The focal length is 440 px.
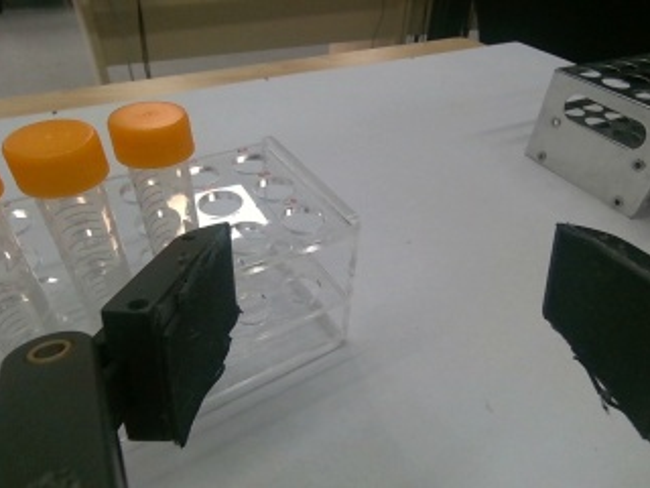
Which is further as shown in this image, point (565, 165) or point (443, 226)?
point (565, 165)

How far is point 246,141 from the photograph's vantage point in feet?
1.198

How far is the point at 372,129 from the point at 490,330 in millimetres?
228

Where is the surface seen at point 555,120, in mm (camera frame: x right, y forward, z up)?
(181, 335, 96)

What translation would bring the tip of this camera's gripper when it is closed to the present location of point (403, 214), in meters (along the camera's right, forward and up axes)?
(0.038, 0.187, 0.022)

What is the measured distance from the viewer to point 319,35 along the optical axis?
5.435 ft

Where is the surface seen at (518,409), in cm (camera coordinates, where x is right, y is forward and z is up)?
(8.6, 19.1, -7.3)

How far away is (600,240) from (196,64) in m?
1.666

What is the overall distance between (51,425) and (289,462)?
0.456 feet

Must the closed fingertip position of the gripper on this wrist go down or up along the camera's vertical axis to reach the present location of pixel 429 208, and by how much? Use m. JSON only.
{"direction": "up", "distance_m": 0.027}

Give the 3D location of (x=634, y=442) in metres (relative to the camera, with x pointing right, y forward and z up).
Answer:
(0.132, 0.180, -0.084)

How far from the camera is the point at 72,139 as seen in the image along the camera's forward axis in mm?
110

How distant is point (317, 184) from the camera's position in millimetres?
186

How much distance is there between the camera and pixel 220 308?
3.34 inches

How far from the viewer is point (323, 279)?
19.2 cm

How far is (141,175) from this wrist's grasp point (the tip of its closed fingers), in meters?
0.069

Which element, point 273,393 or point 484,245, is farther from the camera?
point 484,245

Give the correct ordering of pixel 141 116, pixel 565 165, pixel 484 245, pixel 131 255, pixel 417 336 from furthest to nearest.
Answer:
pixel 565 165 → pixel 484 245 → pixel 417 336 → pixel 131 255 → pixel 141 116

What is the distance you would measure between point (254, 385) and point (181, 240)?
0.414 ft

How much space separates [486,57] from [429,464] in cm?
54.0

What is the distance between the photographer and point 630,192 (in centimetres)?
29.8

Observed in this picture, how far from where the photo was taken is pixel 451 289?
24.5 centimetres

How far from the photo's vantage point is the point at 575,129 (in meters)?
0.322

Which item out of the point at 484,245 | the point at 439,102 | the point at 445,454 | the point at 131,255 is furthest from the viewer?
the point at 439,102

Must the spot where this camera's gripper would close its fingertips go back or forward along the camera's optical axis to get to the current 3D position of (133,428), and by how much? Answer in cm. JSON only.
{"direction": "back", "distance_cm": 4.2}

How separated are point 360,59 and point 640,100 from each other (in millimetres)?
384

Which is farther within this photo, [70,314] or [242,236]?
[242,236]
